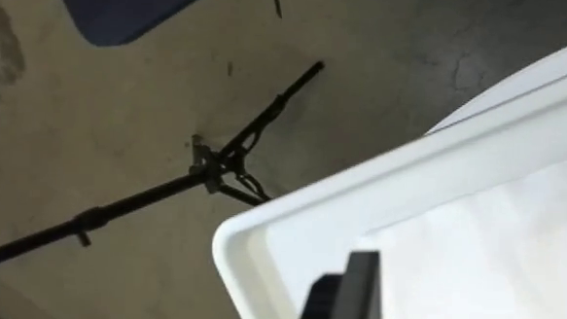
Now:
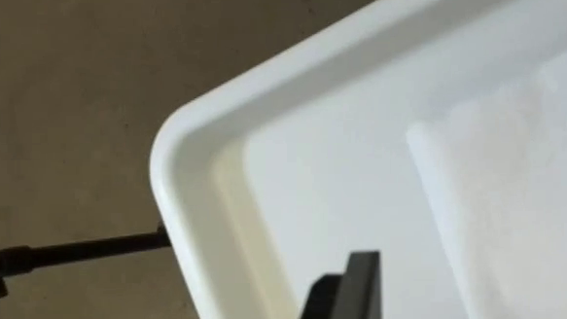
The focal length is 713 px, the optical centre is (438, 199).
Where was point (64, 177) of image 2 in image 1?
[98, 103]
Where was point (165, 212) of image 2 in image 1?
[224, 276]
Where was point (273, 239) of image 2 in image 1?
[287, 284]
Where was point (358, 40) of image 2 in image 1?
[327, 195]
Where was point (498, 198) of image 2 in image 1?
[411, 274]
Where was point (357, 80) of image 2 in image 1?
[329, 203]
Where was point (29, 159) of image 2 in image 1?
[65, 86]
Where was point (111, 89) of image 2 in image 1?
hidden
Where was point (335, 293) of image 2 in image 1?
on the gripper
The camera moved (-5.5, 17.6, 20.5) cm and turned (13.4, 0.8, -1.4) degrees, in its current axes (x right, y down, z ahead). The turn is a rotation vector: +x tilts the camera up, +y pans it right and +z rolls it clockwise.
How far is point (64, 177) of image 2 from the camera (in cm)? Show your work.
In image 1: (98, 103)
Lens distortion: small
Corrected for the turn = (98, 103) rotated by (-13.4, -0.8, 1.4) degrees = (88, 262)
Parallax in y = 262 - 177 = 85 px
Pixels from centre = 262 - 199 = 63 px
Depth = (focal length * move down - pixels from centre * move ahead) / parallax = (713 * 17.6 - 63 * 20.5) / 85 = (12548.8 - 1291.5) / 85 = 11257.3 / 85 = 132.4 cm
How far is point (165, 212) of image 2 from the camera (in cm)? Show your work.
In image 1: (224, 276)
Lens distortion: small
Corrected for the turn = (224, 276) rotated by (-13.4, -0.8, 1.4) degrees = (197, 447)
Parallax in y = 447 - 212 = 235 px
Pixels from centre = 447 - 199 = 248 px
Depth = (focal length * move down - pixels from centre * move ahead) / parallax = (713 * 17.6 - 248 * 20.5) / 235 = (12548.8 - 5084) / 235 = 7464.8 / 235 = 31.8 cm
